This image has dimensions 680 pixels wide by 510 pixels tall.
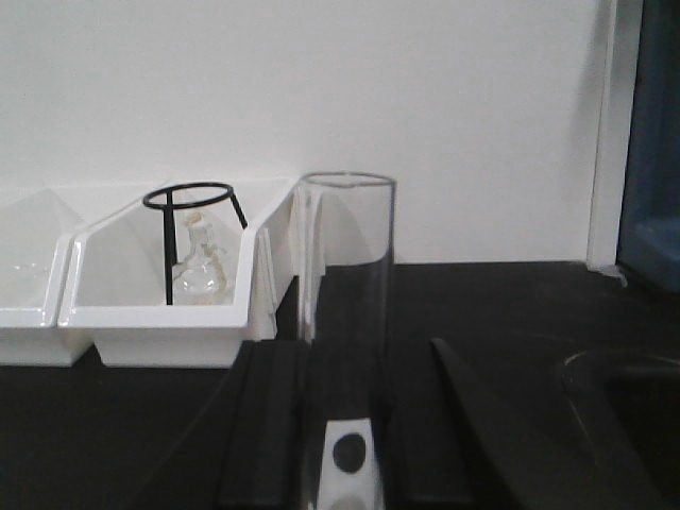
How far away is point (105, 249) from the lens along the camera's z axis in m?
0.47

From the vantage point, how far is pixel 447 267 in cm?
59.7

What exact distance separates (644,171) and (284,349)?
52.0 centimetres

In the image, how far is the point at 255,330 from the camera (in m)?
0.44

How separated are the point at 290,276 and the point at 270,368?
476 millimetres

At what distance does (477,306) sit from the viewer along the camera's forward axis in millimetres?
506

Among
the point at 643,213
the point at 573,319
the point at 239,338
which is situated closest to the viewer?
the point at 239,338

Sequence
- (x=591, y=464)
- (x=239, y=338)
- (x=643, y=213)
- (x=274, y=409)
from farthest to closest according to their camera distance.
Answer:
1. (x=643, y=213)
2. (x=239, y=338)
3. (x=591, y=464)
4. (x=274, y=409)

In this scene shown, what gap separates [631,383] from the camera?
0.39 m

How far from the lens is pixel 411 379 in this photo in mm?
94

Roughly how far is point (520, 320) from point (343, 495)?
411 mm

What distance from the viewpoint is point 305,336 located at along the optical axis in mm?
104

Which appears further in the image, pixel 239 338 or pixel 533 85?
pixel 533 85

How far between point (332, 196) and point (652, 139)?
1.657 ft

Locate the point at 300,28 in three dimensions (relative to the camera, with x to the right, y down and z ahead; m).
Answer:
(-0.040, -0.215, 0.541)

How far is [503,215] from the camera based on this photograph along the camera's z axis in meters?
0.58

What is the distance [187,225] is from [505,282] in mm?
324

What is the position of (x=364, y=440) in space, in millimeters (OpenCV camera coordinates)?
(5, 38, 99)

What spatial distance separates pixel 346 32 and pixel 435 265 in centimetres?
27.0

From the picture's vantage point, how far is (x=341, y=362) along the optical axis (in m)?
0.10

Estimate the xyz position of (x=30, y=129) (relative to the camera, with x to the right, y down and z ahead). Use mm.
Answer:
(-358, -127, 616)

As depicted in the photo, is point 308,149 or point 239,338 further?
point 308,149
